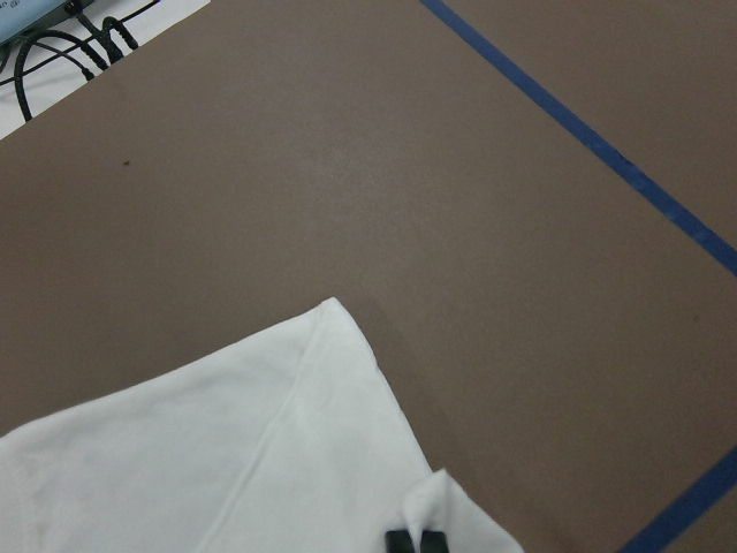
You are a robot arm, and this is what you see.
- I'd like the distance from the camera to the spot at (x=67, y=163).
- 337 mm
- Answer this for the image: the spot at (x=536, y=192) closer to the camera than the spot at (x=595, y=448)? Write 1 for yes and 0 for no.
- 0
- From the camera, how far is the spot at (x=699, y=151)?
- 276 mm
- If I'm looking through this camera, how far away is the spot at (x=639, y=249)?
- 262 mm
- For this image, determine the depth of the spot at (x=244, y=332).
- 277 mm
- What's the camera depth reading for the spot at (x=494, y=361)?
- 252 mm
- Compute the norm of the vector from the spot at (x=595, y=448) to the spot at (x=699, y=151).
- 164 mm
